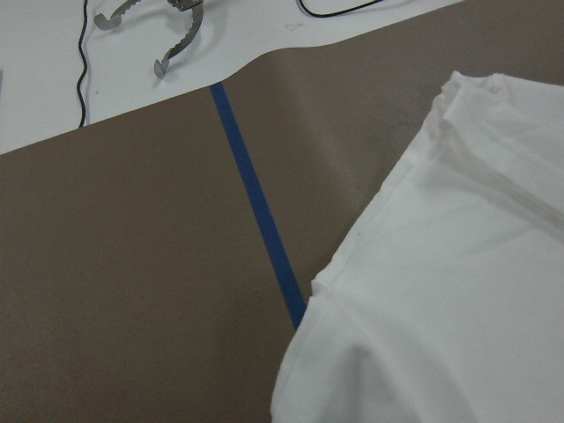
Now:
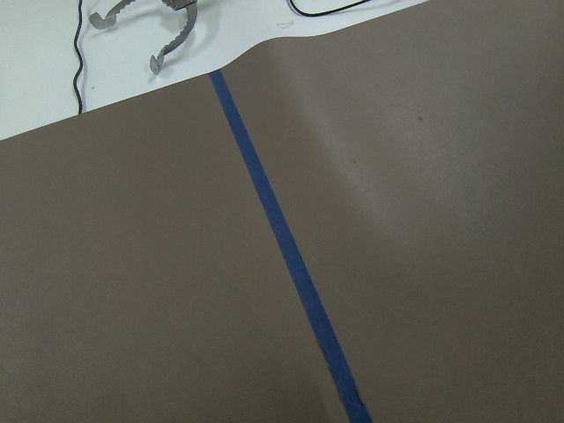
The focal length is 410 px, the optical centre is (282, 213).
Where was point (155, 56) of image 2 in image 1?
[159, 60]
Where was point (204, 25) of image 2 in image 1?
[211, 26]
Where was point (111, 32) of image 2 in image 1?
[116, 33]
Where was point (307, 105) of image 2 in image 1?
[311, 122]
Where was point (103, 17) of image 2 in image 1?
[108, 18]
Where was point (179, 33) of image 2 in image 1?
[184, 36]
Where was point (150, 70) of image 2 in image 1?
[154, 75]
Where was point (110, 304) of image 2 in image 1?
[102, 335]
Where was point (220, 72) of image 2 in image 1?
[221, 85]
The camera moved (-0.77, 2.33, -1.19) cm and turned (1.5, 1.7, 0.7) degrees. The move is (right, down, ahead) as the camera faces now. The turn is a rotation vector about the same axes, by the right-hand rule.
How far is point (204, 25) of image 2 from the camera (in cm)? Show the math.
Same point in image 1: (211, 26)
Lens distortion: small
Without the rotation = (211, 26) rotated by (-1.5, -1.7, -0.7) degrees = (197, 39)
Disparity in y = 39 - 25 = 14 px
Pixels from centre = 39 - 213 = -174 px
Depth = (focal length * move down - pixels from centre * move ahead) / disparity = (410 * 2.33 - (-174) * (-1.19)) / 14 = (955.3 - 207.06) / 14 = 748.24 / 14 = 53.4 cm
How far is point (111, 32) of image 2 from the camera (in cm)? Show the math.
Same point in image 1: (116, 33)
Lens distortion: small
Without the rotation = (116, 33) rotated by (-1.5, -1.7, -0.7) degrees = (101, 46)
Disparity in y = 46 - 32 = 14 px
Pixels from centre = 46 - 213 = -167 px
Depth = (focal length * move down - pixels from centre * move ahead) / disparity = (410 * 2.33 - (-167) * (-1.19)) / 14 = (955.3 - 198.73) / 14 = 756.57 / 14 = 54.0 cm
